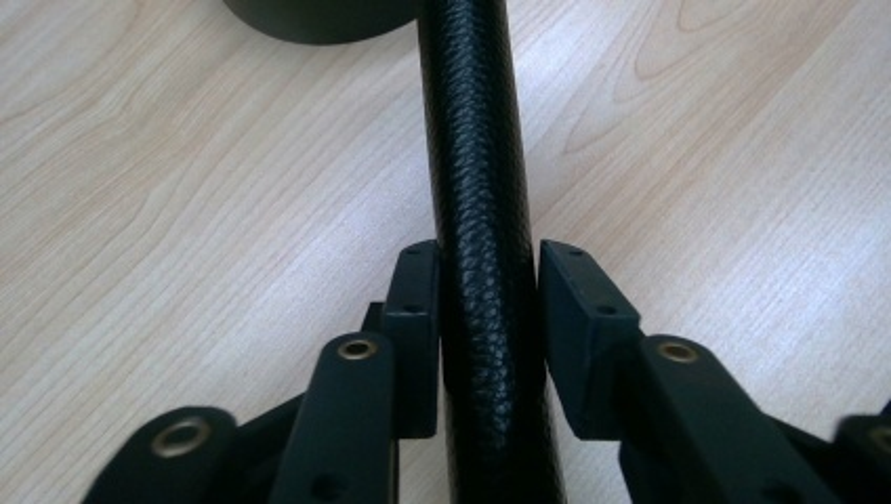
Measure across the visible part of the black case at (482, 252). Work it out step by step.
Actual size: about 1.9 cm
Endpoints: (443, 257), (530, 248)
Size in pixels = sqrt((530 - 443)^2 + (257 - 248)^2) = 87 px
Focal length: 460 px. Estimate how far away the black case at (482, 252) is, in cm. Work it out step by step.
Distance = focal length * actual size / size in pixels = 460 * 1.9 / 87 = 10.0 cm
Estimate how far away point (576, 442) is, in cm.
16.3
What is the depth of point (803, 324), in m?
0.16
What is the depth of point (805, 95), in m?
0.18
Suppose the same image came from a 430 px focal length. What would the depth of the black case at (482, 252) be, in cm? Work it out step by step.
Distance = focal length * actual size / size in pixels = 430 * 1.9 / 87 = 9.4 cm
